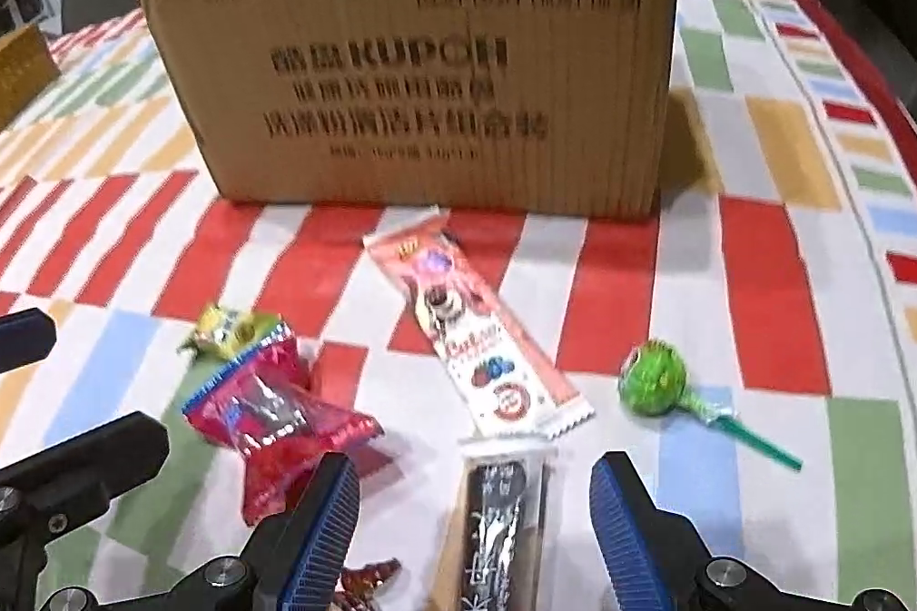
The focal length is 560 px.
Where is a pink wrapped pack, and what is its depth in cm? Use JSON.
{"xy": [275, 414], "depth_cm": 18.0}
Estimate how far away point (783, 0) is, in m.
0.45
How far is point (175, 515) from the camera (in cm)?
18.9
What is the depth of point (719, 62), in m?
0.36
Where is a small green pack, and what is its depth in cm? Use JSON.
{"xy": [230, 328], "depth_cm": 22.7}
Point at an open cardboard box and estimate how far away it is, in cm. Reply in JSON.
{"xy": [429, 53], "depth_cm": 20.3}
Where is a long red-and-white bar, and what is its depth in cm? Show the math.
Pixel: (474, 337)
Edge pixels: (440, 361), (508, 306)
Span in pixels = sqrt((508 - 440)^2 + (361 - 306)^2) = 87 px
Real span ≈ 3.5 cm
Depth = focal length * real span / span in pixels = 560 * 3.5 / 87 = 22.5 cm
